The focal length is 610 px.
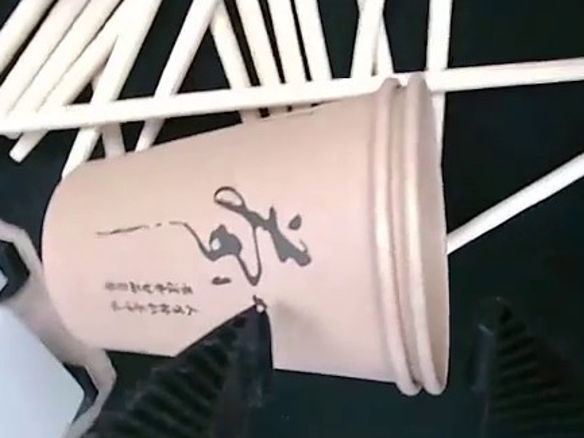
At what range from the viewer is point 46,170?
0.192 metres

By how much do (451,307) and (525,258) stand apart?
3.0 centimetres

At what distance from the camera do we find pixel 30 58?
0.566 ft

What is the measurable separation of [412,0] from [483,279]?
93 millimetres

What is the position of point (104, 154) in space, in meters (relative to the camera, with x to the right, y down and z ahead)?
(-0.057, -0.020, 0.191)

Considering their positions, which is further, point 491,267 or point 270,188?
point 491,267

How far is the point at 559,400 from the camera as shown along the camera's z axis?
93 mm

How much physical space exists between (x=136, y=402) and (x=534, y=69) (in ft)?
0.437

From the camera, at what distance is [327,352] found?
5.78 inches

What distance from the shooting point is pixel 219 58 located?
0.578 feet

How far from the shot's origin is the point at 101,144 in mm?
190

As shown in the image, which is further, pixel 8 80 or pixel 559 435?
pixel 8 80

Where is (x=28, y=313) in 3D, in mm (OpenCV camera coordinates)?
(-91, 33, 214)

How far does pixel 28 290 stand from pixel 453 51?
0.157m

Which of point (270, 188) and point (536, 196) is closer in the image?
point (270, 188)

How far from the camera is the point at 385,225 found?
124 millimetres

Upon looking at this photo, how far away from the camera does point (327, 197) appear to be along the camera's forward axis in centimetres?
13.0

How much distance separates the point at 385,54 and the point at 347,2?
0.057 ft

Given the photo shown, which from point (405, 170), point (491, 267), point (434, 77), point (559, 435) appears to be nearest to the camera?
point (559, 435)

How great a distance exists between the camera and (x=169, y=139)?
188mm

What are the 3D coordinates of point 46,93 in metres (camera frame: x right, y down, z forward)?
(-0.069, -0.035, 0.176)

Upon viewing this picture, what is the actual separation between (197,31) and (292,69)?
0.027 metres

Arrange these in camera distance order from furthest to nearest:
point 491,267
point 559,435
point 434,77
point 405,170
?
point 491,267, point 434,77, point 405,170, point 559,435
